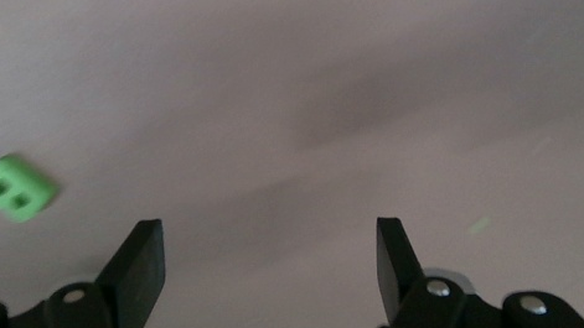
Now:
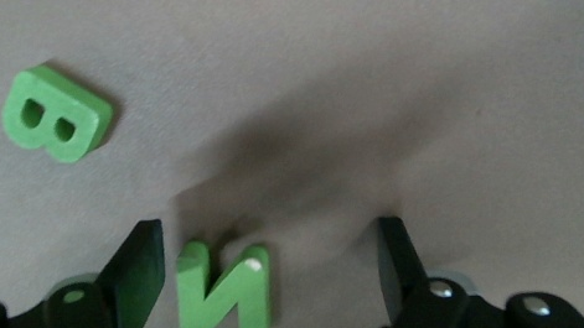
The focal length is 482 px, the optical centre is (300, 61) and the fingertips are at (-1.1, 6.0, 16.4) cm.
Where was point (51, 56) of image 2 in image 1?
[13, 149]
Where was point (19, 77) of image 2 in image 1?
out of view
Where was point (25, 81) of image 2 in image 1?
out of view
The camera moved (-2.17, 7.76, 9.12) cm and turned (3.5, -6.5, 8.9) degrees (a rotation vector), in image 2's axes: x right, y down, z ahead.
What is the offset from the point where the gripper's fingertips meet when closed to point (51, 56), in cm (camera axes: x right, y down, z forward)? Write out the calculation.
In image 1: (13, 149)
Lens distortion: small
Corrected for the turn = (13, 149) rotated by (-3.5, 6.5, -8.9) degrees = (97, 212)
Parallax in y = 212 - 56 = 156 px
Pixels from centre = 212 - 61 = 151 px
Depth = (focal length · move down - pixels from centre · move ahead) / parallax = (482 · 7.76 - 151 · 9.12) / 156 = (3740.32 - 1377.12) / 156 = 2363.2 / 156 = 15.1 cm
Right of the camera = (x - centre x) · depth / focal length = (51 - 300) · 15.1 / 482 = -7.8 cm
Down from the camera = (y - centre y) · depth / focal length = (56 - 61) · 15.1 / 482 = -0.2 cm
From the fingertips = (right, down, depth) - fingertips = (-7.8, -0.2, 15.1) - (-1.1, 6.0, 16.4) = (-6.7, -6.2, -1.3) cm
Is that point where the fingertips would close? no
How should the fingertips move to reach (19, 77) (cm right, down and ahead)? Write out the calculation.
In image 1: out of view, so can't triangulate
Estimated depth ≈ 14.9 cm
Right of the camera = (x - centre x) · depth / focal length = (19 - 300) · 14.9 / 482 = -8.7 cm
Down from the camera = (y - centre y) · depth / focal length = (77 - 61) · 14.9 / 482 = 0.5 cm
From the fingertips = (right, down, depth) - fingertips = (-8.7, 0.5, 14.9) - (-1.1, 6.0, 16.4) = (-7.6, -5.5, -1.5) cm
Is that point where the fingertips would close? no
